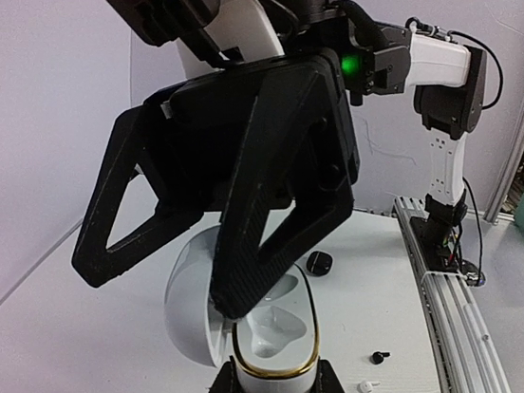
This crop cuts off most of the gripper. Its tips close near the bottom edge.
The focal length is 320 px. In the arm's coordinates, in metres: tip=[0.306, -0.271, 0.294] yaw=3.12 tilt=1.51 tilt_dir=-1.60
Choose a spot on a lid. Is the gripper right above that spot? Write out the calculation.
Lid: at (187, 301)
Where the gripper would land: (276, 376)
Offset right in the image ≈ -0.026 m
Offset up in the image ≈ 0.001 m
Image right, in the arm's axes = (cos(yaw), sin(yaw)) = (cos(3.12), sin(3.12)) = (-1.000, 0.022)
Image up, in the arm's axes = (-sin(yaw), cos(yaw)) = (-0.022, -1.000)
Move = offset right × image right + offset up × image up = -0.026 × (-1.000, 0.022) + 0.001 × (-0.022, -1.000) = (0.026, -0.002) m
Target = tip + move = (0.306, -0.271) + (0.026, -0.002) = (0.332, -0.273) m
Length of the move = √(0.026² + (-0.002)²) = 0.026 m
Lined up (within 0.02 m)? 0.026 ≥ 0.02, so no
